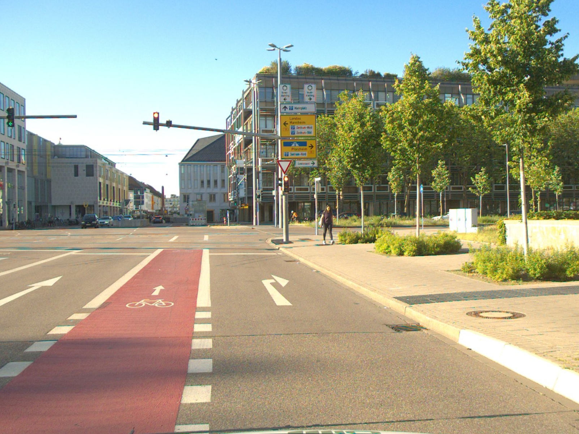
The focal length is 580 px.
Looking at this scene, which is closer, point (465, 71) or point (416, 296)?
point (416, 296)

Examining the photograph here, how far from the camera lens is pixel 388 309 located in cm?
973

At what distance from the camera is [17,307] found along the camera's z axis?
32.3ft

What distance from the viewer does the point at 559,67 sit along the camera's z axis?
40.6 feet

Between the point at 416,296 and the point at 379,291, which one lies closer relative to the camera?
the point at 416,296

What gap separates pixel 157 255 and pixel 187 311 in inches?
485

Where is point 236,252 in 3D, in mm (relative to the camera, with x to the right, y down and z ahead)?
(-2057, 1340, 22837)

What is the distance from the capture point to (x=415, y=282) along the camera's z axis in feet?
39.5

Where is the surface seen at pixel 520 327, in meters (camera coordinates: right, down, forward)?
(2.79, 1.28, 7.01)

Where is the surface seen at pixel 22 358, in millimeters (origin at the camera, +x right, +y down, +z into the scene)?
(-2881, 1460, 6390)

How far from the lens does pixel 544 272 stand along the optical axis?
11763 millimetres

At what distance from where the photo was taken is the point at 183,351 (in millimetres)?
6746

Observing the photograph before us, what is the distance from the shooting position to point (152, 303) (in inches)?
401

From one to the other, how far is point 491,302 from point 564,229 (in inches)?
405

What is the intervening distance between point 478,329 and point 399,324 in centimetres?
161

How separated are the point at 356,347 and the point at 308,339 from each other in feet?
2.31

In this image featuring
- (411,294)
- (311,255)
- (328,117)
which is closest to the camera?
(411,294)

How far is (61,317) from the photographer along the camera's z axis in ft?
29.0

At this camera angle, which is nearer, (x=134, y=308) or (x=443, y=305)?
(x=443, y=305)

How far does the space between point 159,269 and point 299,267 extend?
13.2 ft

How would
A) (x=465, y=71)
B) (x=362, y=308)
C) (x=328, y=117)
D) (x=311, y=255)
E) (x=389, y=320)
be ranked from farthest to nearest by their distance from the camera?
(x=328, y=117)
(x=311, y=255)
(x=465, y=71)
(x=362, y=308)
(x=389, y=320)

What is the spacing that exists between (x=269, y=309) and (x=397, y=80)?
40.4 feet

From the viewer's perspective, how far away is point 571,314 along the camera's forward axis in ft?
25.7
